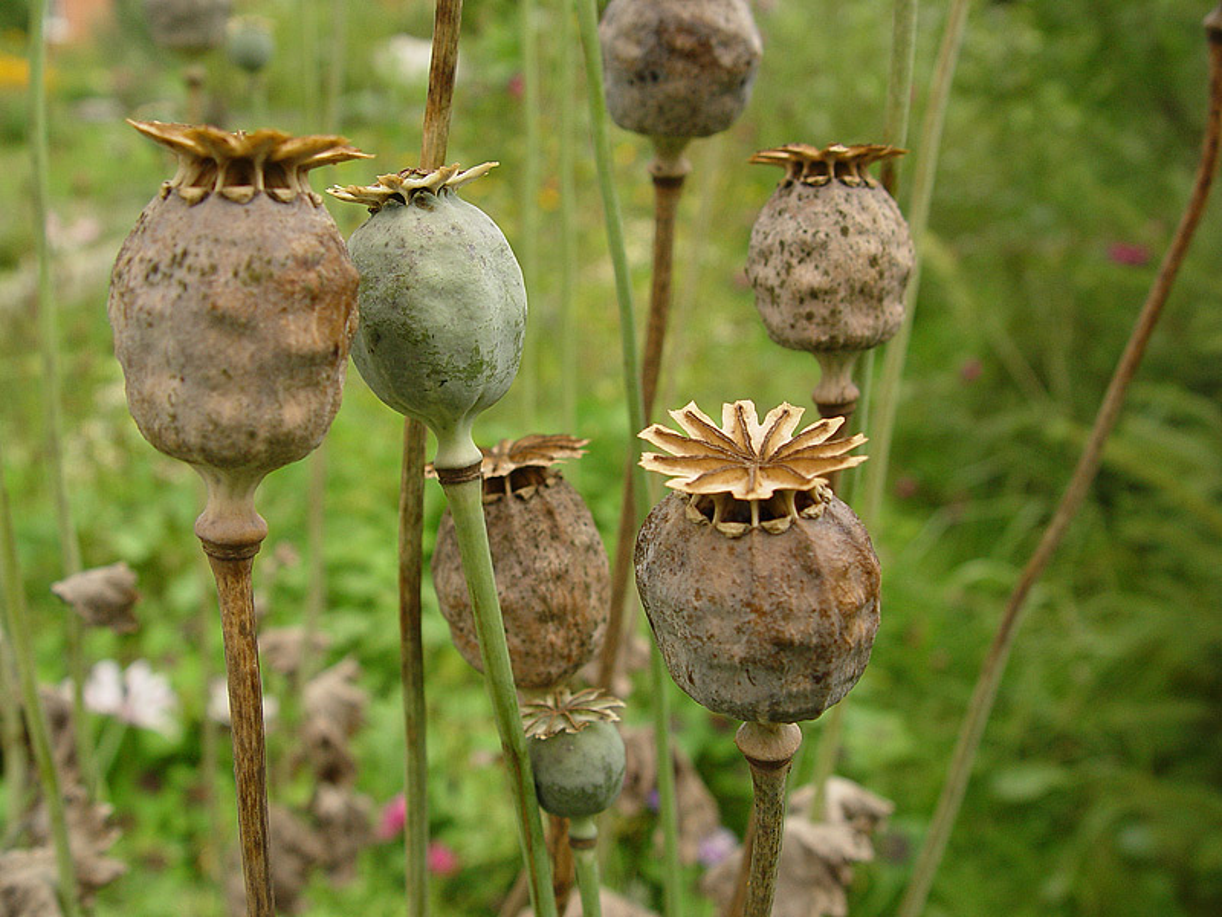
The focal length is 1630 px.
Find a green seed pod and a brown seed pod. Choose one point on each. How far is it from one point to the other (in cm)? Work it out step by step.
Green seed pod: at (434, 303), depth ≈ 25.3 cm
Brown seed pod: at (235, 306), depth ≈ 23.3 cm
Difference in the image plane ≈ 2.6 cm
Depth difference = 25.3 − 23.3 = 2.0 cm
Straight-line distance = √(difference in the image plane² + depth difference²) = √(2.6² + 2.0²) = 3.3 cm
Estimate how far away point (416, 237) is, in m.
0.253
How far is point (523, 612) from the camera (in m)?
0.307
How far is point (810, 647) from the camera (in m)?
0.253
